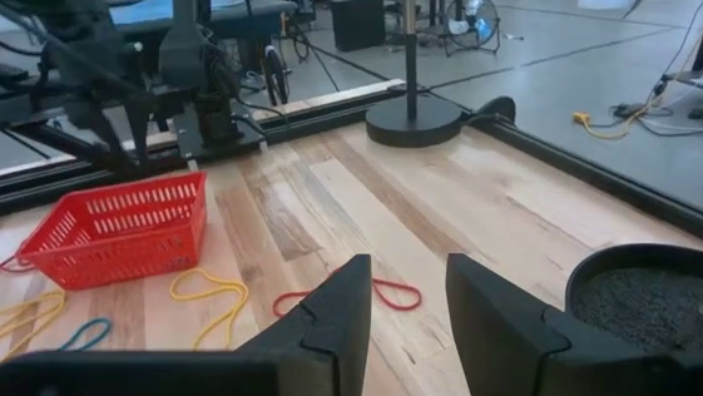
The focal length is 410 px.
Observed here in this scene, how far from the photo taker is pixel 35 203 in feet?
1.831

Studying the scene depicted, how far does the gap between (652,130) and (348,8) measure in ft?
11.641

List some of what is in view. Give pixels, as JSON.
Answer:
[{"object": "basket", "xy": [123, 227]}]

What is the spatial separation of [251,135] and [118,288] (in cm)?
30.7

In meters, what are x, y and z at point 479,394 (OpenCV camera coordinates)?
(0.026, 0.041, 0.082)

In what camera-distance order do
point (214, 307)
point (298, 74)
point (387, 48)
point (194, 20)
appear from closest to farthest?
point (214, 307) → point (194, 20) → point (298, 74) → point (387, 48)

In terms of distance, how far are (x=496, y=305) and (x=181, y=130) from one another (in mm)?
690

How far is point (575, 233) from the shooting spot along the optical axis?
0.400 metres

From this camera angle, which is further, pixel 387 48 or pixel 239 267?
pixel 387 48

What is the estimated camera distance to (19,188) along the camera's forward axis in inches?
23.16

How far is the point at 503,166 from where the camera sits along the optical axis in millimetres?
531

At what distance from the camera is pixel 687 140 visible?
7.754 ft

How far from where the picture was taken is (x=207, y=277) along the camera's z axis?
0.404 metres

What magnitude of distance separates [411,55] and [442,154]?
158mm

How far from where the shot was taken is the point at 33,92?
0.409 meters

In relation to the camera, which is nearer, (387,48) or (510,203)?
(510,203)

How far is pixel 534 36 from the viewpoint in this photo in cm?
454.5

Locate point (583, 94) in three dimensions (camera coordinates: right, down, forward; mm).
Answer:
(1825, -812, 3096)
